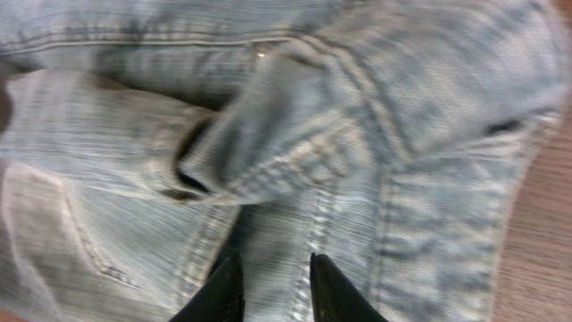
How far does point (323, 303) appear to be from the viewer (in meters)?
0.07

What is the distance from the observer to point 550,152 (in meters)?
0.12

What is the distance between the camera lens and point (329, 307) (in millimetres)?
67

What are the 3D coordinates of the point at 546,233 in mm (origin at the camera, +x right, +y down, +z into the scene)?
(117, 32, 127)

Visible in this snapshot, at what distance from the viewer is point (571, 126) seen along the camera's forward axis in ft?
0.38

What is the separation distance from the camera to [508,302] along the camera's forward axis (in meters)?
0.14

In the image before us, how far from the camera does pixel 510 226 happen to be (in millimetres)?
129

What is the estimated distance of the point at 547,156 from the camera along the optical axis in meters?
0.12

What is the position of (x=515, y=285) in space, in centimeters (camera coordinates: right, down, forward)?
(10.9, 5.9, 13.5)

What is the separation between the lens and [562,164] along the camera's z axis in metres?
0.12

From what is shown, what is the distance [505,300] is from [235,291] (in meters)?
0.14

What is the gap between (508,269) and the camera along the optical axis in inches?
5.23

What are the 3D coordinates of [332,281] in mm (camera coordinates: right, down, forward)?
(12, 30, 71)
